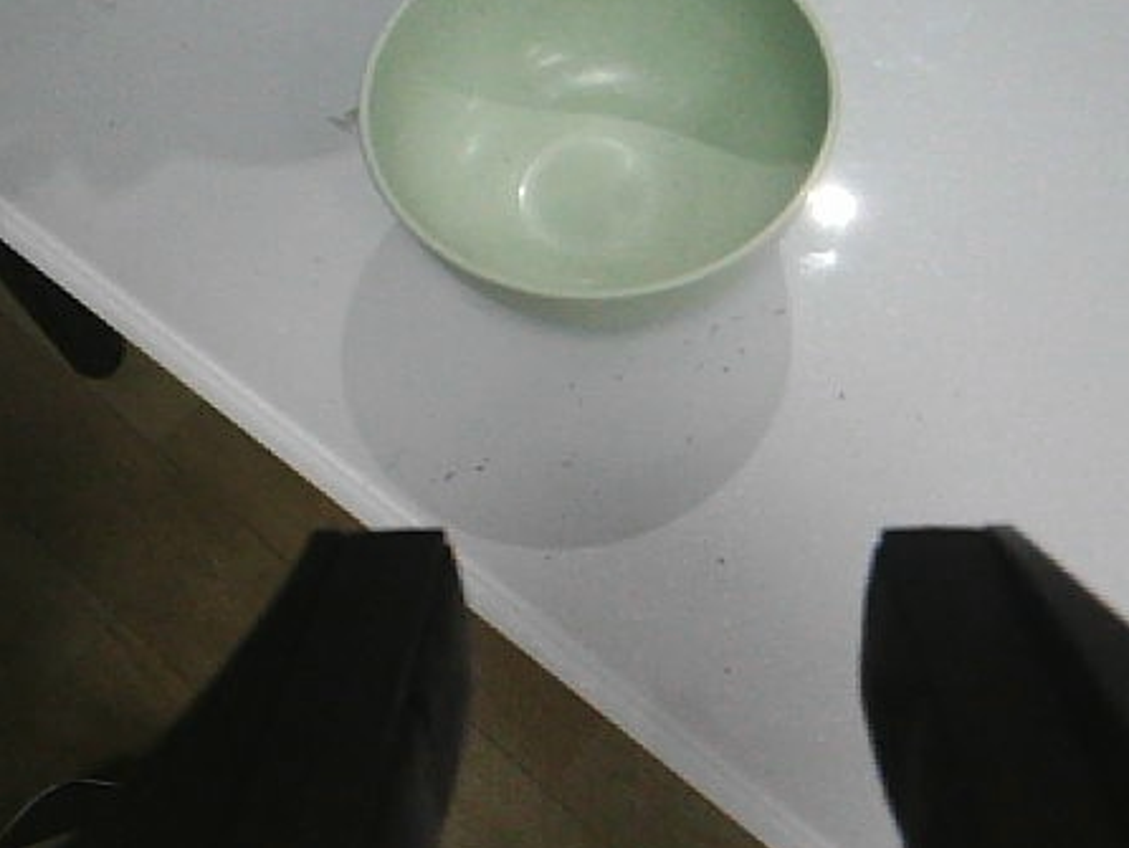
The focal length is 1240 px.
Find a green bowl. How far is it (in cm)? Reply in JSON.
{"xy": [601, 99], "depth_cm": 40.2}
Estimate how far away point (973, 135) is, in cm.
41.1
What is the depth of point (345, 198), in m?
0.40
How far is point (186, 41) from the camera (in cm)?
43.6
